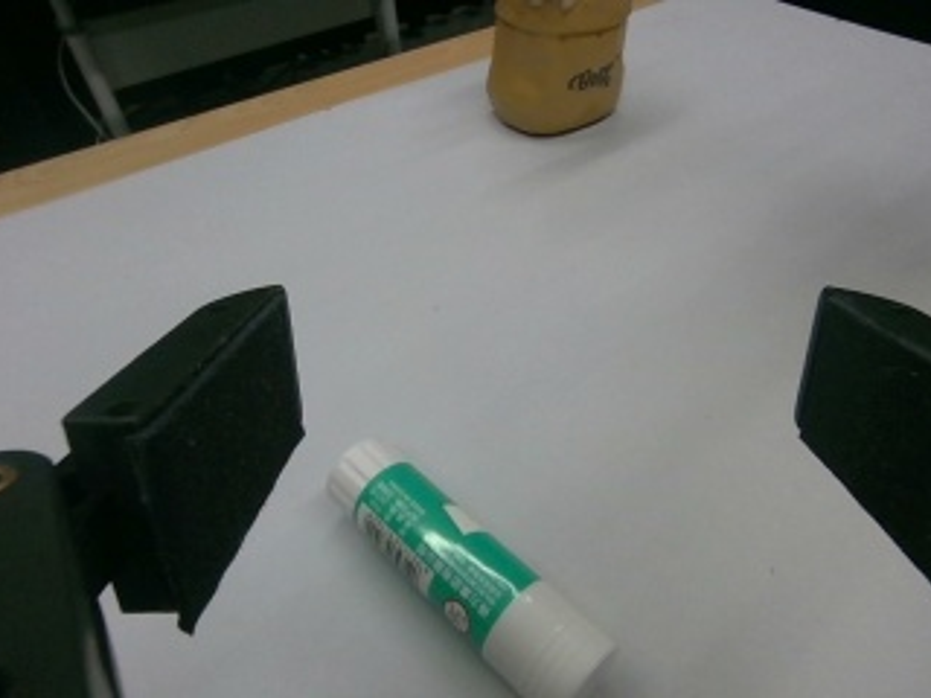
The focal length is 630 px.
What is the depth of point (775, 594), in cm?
18.7
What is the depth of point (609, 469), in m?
0.219
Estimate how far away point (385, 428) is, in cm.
23.4
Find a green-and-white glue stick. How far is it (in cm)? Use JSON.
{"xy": [469, 568], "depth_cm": 17.0}
